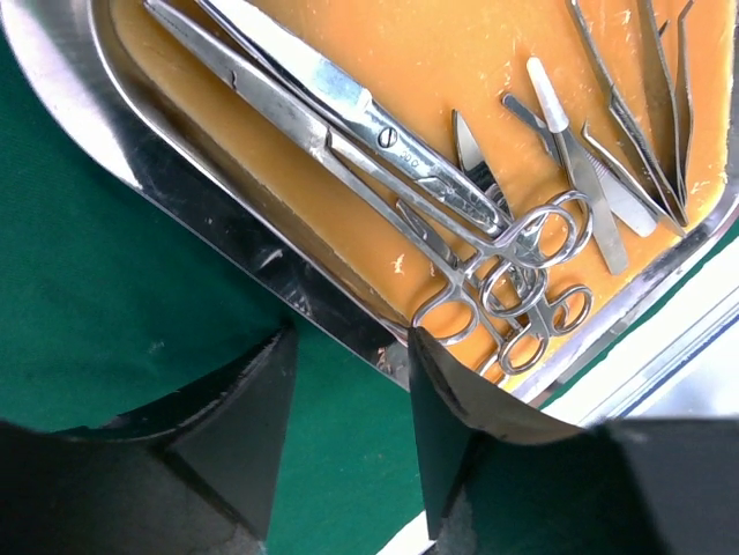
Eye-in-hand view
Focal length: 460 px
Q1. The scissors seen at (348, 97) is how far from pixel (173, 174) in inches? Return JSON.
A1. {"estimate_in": 1.7}

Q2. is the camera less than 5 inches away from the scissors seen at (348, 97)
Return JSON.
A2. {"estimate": true}

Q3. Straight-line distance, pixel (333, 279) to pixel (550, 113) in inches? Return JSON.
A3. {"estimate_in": 3.2}

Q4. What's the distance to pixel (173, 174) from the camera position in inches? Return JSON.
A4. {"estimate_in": 3.9}

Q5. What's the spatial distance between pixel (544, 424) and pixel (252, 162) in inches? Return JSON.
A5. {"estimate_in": 3.3}

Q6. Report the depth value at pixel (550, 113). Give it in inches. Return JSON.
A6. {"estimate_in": 5.3}

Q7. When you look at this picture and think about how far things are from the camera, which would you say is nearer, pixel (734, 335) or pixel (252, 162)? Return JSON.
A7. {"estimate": "pixel (252, 162)"}

